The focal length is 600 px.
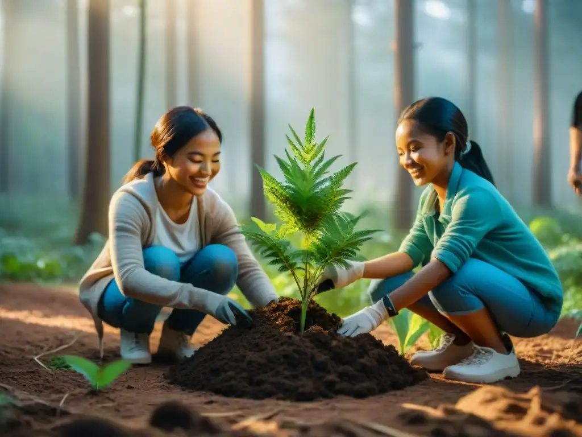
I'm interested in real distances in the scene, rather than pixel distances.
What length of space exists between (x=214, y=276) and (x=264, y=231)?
525mm

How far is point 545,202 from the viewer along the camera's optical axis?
13.6m

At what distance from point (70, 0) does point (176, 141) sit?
45.1ft

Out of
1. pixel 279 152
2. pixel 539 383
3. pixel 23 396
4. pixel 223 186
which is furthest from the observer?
pixel 279 152

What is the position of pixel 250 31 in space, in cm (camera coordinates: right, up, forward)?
(-63, 289, 930)

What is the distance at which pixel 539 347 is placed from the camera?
3.66 meters

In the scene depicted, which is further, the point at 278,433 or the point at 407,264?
the point at 407,264

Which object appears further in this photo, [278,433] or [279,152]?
[279,152]

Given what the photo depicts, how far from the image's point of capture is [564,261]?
5.91m

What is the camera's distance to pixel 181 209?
3.16m

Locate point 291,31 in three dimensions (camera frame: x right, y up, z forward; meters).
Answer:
(0.02, 10.20, 32.88)

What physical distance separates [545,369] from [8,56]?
832 inches

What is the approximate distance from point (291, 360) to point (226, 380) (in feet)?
0.89

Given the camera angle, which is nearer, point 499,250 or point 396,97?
point 499,250

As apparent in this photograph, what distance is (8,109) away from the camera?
63.1 feet

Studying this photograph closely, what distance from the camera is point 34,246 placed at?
852cm

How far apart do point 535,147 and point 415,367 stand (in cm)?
1196

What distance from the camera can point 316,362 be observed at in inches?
93.5

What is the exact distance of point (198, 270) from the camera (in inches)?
122

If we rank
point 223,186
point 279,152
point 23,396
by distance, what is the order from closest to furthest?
point 23,396 → point 223,186 → point 279,152

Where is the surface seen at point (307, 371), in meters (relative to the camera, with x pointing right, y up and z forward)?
(0.06, -0.60, 2.35)

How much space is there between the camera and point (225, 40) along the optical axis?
112 ft

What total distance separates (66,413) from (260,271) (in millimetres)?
1437
